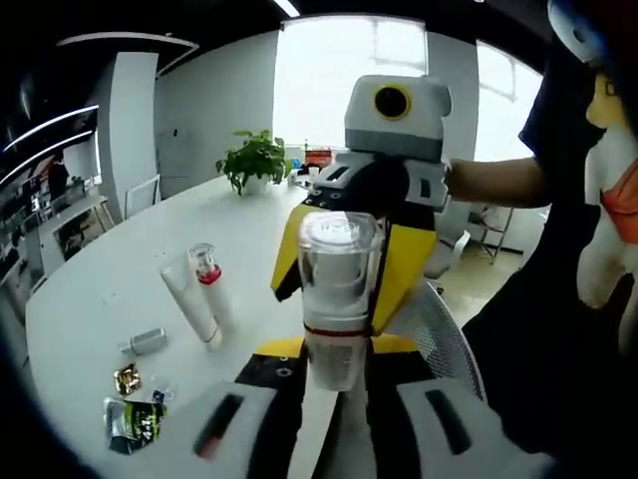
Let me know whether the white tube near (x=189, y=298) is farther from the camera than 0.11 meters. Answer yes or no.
Yes.
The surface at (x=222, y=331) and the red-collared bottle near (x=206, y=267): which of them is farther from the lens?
The surface at (x=222, y=331).
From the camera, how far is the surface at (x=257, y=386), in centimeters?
Approx. 6.2 centimeters.
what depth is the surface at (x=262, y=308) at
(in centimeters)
Approx. 40.1 centimeters.
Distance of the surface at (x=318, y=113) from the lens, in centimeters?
Approx. 215.9 centimeters.
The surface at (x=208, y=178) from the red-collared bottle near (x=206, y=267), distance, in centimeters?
Approx. 303.3 centimeters.
